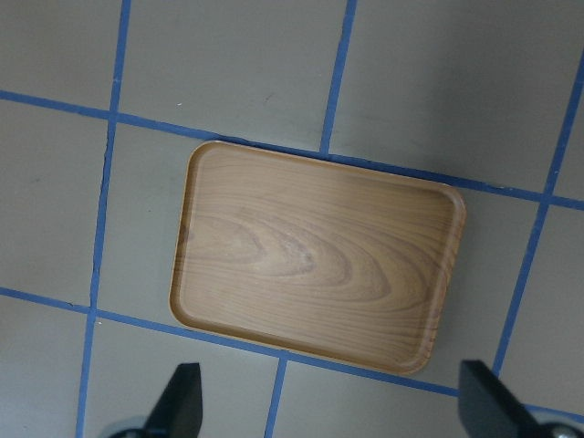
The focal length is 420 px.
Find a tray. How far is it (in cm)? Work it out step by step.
Pixel: (315, 257)
Edge pixels: (180, 229), (446, 284)
Size in pixels = √((446 - 180)² + (284 - 229)²) = 272 px
Real size ≈ 30.7 cm
Depth = focal length × real size / size in pixels = 420 × 30.7 / 272 = 47.4 cm
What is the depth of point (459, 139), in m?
0.448
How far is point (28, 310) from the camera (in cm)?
52.8
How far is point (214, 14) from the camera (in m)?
0.451
